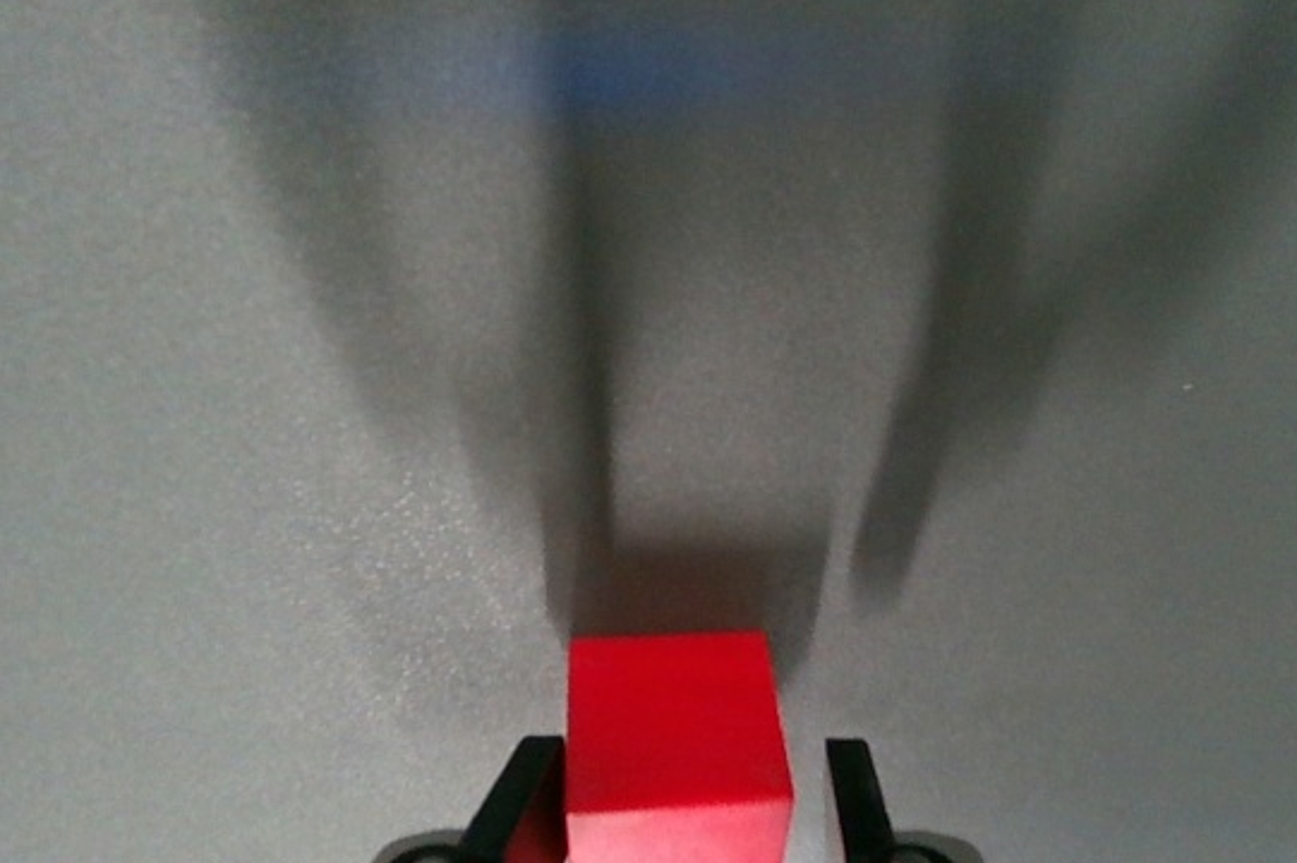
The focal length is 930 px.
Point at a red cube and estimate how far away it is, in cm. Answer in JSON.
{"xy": [677, 782], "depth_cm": 14.2}
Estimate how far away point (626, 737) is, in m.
0.148
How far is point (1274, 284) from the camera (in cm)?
13.4
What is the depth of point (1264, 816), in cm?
23.4
